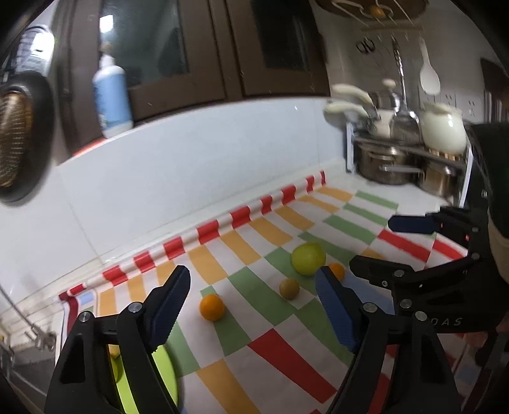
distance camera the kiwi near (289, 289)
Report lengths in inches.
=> 9.2 in
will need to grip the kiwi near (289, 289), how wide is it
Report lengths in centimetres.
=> 2.8 cm
